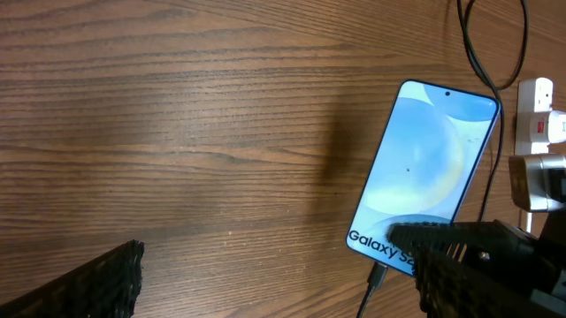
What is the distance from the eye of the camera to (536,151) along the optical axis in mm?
472

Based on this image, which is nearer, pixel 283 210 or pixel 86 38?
pixel 86 38

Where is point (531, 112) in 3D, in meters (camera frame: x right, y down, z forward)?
(0.403, -0.077, 0.461)

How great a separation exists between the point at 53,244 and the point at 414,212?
11.37 inches

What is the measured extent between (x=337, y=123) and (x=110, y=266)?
27.9cm

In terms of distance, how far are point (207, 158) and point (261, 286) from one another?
0.146m

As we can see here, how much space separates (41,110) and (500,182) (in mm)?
611

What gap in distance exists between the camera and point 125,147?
23.7 cm

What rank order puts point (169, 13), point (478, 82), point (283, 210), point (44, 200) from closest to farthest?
point (44, 200), point (169, 13), point (283, 210), point (478, 82)

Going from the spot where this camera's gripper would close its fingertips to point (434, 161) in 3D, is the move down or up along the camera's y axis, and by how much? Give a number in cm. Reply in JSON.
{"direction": "up", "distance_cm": 3.3}

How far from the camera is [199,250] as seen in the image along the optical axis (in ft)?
0.885

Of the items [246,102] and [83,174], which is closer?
[83,174]

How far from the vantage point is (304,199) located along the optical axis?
1.033 ft

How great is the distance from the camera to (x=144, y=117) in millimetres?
242

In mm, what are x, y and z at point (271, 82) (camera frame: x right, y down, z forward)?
(-12, -78, 289)

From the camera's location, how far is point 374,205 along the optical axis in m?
0.249

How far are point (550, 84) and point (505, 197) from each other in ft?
0.664

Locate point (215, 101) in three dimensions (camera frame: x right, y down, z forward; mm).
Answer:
(-63, -54, 266)

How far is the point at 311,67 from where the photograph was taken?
307 millimetres

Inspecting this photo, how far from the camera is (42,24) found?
208 mm

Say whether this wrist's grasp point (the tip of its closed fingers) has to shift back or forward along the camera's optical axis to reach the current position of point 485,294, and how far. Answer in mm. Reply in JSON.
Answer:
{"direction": "back", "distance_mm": 29}

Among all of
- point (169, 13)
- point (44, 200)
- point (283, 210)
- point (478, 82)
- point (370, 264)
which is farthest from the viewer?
point (478, 82)

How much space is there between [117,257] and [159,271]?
0.197m

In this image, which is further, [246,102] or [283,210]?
[283,210]

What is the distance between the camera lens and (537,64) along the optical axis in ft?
1.632

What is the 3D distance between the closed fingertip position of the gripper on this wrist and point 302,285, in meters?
0.251

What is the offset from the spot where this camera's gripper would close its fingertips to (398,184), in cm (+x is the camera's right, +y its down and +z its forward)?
(9.8, -1.3, 14.8)
